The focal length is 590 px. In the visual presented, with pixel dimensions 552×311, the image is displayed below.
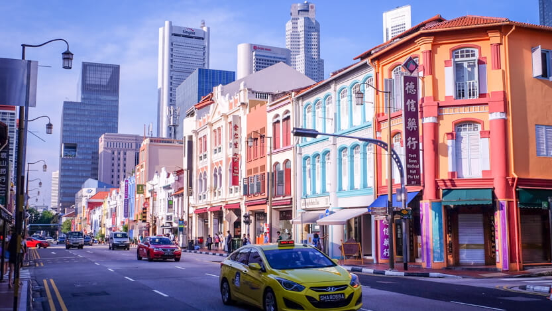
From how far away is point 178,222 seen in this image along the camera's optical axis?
6412 centimetres

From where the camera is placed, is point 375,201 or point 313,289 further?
point 375,201

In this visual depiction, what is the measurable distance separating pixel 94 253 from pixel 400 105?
94.6 ft

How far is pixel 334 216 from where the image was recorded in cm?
3372

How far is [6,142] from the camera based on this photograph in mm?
29000

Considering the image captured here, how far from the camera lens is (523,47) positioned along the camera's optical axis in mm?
27594

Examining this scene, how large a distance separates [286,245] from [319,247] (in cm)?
2130

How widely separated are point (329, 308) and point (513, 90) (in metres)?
20.1

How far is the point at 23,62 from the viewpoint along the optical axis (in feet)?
48.0

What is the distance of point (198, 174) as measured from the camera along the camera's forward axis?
204 feet

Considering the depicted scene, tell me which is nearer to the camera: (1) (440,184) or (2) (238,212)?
(1) (440,184)

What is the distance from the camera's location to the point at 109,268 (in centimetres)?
2752

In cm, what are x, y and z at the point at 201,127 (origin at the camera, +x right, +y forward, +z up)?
(-773, 6047, 287)

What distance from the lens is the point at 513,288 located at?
17875 millimetres

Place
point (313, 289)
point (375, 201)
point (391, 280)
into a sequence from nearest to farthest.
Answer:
point (313, 289)
point (391, 280)
point (375, 201)

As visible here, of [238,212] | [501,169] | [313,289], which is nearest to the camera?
[313,289]

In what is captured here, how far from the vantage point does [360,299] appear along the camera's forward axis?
1096cm

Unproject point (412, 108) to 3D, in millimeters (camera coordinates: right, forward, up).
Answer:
(6498, 27891, 2240)

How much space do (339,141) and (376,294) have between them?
20.9 m

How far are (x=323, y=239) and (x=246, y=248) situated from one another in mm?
24453

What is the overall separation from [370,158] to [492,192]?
26.5 feet

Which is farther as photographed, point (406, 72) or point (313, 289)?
point (406, 72)

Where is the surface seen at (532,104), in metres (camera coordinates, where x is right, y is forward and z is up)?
(11.97, 27.34, 2.38)
